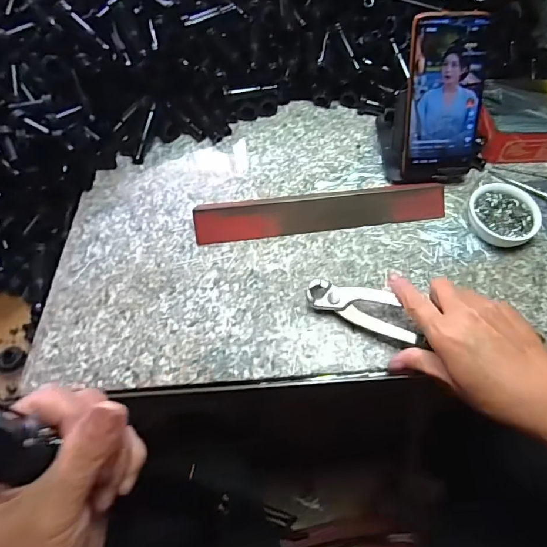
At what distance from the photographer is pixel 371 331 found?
15.23 inches

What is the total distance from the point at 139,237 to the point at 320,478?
0.75 metres

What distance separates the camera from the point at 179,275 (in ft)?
1.44

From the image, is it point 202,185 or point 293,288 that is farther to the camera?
point 202,185

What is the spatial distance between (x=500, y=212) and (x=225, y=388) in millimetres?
323

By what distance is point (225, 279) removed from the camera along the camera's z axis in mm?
432

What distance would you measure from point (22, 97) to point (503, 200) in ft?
1.69

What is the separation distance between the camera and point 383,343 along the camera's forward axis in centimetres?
38.6

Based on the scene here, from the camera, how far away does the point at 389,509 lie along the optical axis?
3.025ft

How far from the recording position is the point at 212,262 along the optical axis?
1.454ft

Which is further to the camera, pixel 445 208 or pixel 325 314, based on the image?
pixel 445 208

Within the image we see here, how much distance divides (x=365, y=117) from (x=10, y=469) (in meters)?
0.48

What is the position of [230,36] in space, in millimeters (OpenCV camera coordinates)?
(-50, -288, 504)

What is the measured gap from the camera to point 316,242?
1.455 ft

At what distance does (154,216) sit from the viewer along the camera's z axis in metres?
0.48

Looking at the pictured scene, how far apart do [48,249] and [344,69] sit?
385mm

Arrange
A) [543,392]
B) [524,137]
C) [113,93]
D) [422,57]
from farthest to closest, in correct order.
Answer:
[113,93] > [524,137] > [422,57] > [543,392]

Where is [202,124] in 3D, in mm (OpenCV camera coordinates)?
(-80, -180, 515)

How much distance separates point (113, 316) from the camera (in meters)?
0.43

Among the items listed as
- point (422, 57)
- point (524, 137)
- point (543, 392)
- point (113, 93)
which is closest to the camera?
point (543, 392)

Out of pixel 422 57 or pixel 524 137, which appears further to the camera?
pixel 524 137

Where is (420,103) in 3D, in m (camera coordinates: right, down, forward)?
(0.150, -0.173, 0.401)

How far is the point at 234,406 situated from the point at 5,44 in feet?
1.51
